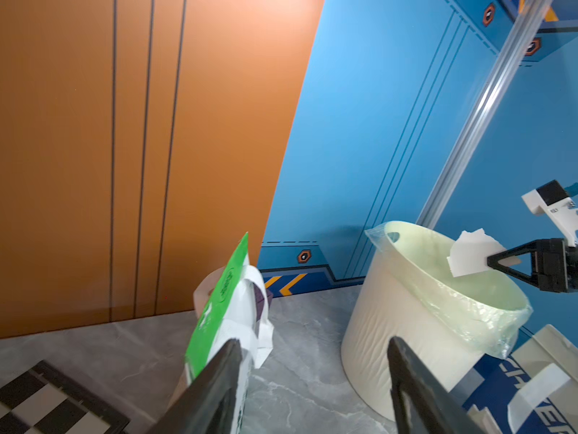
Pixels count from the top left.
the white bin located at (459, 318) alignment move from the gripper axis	Right 20.8cm; down 19.9cm
